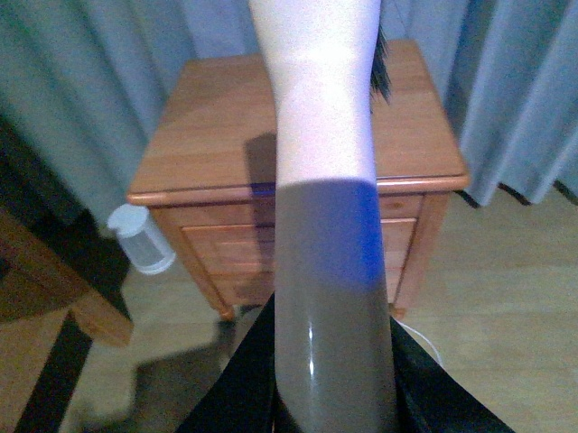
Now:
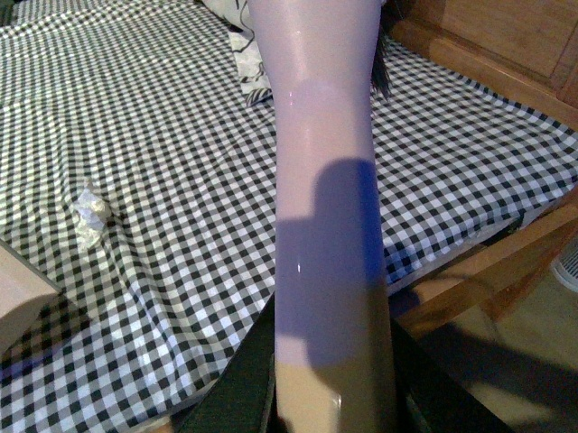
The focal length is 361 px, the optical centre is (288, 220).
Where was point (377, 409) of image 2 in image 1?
on the gripper
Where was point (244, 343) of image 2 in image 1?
on the gripper
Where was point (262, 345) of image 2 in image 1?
on the gripper
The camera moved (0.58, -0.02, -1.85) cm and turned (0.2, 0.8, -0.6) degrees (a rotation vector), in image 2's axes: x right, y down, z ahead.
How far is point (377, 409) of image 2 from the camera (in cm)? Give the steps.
Match in image 1: it moves with the camera, so can't triangulate
Depth by eye ≈ 6.7 cm
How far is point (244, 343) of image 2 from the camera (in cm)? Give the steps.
Match in image 1: it moves with the camera, so can't triangulate
Depth by eye ≈ 7.6 cm
